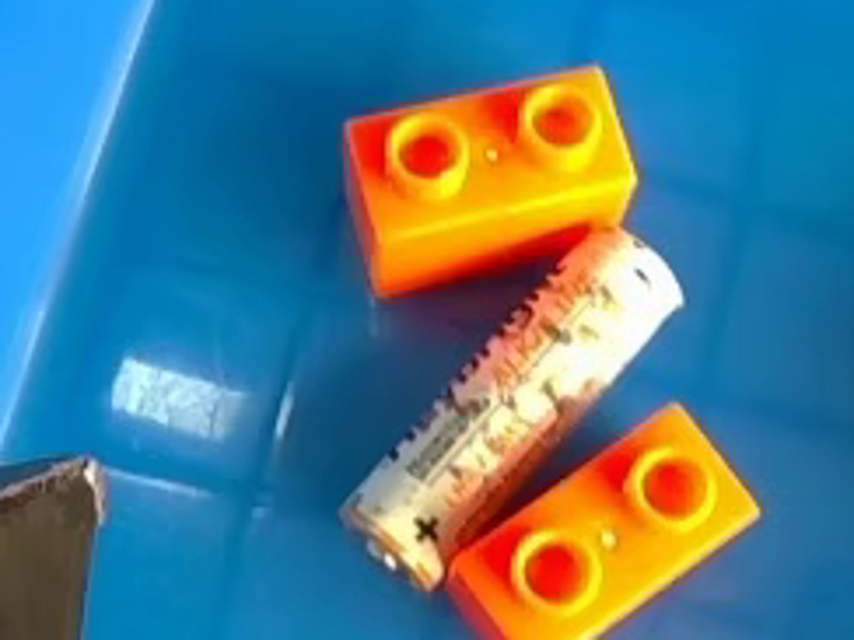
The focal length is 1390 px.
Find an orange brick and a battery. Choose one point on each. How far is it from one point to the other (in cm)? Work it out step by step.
Orange brick: at (652, 505), depth ~ 14.3 cm
Battery: at (568, 340), depth ~ 14.9 cm
Offset in the image plane ~ 1.9 cm
Depth offset = 14.9 - 14.3 = 0.6 cm
Total distance = sqrt(offset in the image plane**2 + depth offset**2) = sqrt(1.9**2 + 0.6**2) = 2.0 cm
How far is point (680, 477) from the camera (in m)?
0.143
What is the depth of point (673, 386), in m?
0.163
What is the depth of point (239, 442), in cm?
15.8
